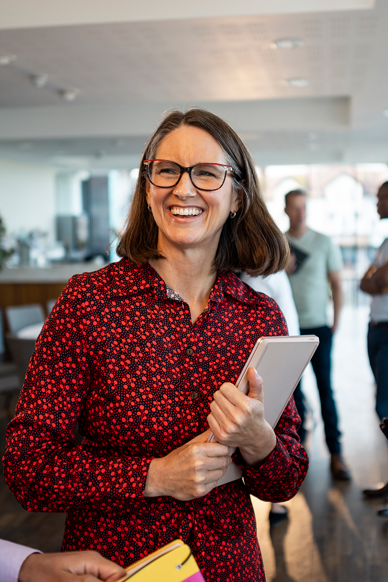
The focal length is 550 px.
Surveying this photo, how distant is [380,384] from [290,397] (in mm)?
2341

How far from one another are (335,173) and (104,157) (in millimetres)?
4927

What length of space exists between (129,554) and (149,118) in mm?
6735

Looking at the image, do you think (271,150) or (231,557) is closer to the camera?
(231,557)

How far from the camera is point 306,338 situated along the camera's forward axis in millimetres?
1070

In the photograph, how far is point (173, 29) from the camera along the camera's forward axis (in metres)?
3.96

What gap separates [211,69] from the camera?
5023mm

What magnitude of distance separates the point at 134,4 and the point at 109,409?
3.47 metres

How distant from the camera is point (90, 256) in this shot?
11609 mm

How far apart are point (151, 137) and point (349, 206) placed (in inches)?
422

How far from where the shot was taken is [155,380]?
3.71 ft

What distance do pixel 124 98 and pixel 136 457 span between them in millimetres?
5703

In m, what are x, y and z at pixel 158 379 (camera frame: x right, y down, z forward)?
(-0.07, 0.18, 1.14)

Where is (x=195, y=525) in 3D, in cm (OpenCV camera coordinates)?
(0, 49, 114)

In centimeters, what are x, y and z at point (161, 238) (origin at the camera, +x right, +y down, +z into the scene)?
(-8, -13, 130)

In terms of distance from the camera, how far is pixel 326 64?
493cm

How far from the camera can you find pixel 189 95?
19.6 feet

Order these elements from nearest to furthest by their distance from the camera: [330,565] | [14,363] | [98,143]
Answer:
1. [330,565]
2. [14,363]
3. [98,143]

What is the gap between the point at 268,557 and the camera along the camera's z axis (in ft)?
9.46

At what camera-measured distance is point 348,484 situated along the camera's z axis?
3.74 metres

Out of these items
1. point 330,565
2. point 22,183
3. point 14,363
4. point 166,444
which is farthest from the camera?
point 22,183

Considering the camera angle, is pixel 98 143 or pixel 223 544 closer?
pixel 223 544

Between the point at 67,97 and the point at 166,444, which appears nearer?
the point at 166,444
